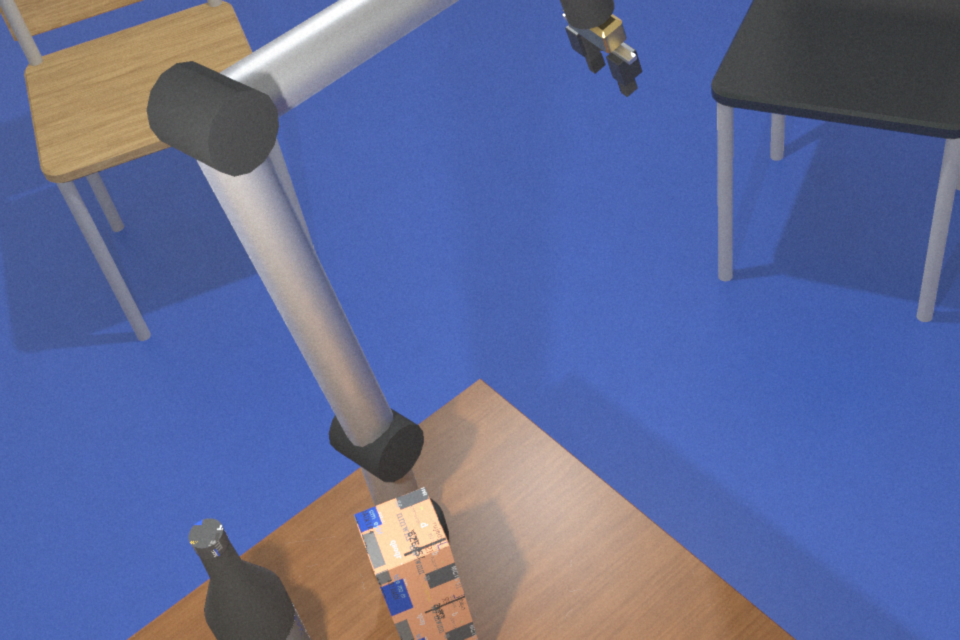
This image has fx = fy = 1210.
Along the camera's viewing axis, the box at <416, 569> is 108.5 cm out.
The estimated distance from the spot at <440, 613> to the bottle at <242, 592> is 19.2 cm.
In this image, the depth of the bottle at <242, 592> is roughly 107.2 cm.
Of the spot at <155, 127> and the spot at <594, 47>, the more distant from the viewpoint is the spot at <594, 47>.
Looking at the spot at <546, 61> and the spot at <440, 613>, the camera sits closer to the spot at <440, 613>.
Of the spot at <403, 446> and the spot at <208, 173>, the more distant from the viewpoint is the spot at <403, 446>.
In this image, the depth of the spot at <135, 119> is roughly 226.4 cm.
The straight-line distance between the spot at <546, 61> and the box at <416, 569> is 209.8 cm.
